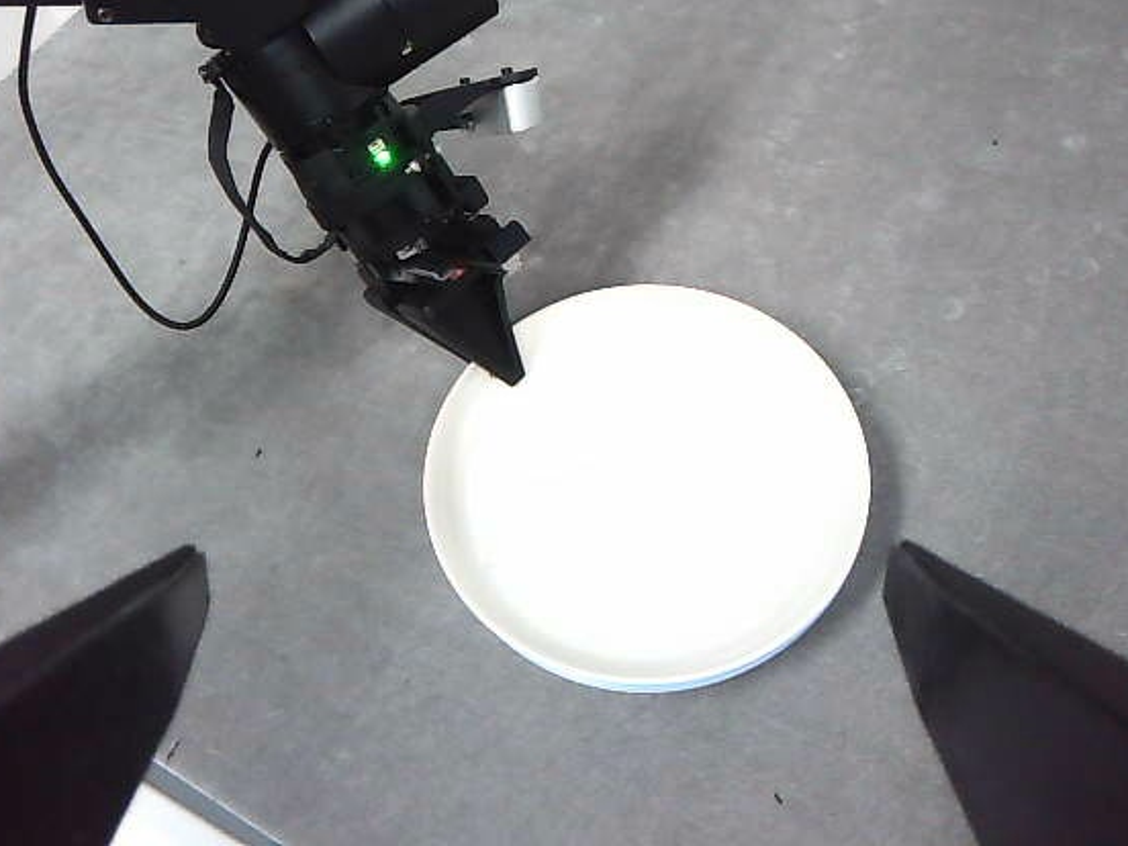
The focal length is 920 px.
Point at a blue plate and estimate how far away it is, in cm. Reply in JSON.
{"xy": [695, 677], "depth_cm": 38.4}
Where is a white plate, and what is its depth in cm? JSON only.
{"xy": [652, 479], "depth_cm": 45.6}
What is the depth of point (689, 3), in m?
0.66
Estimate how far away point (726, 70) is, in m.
0.62
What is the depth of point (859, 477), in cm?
41.4
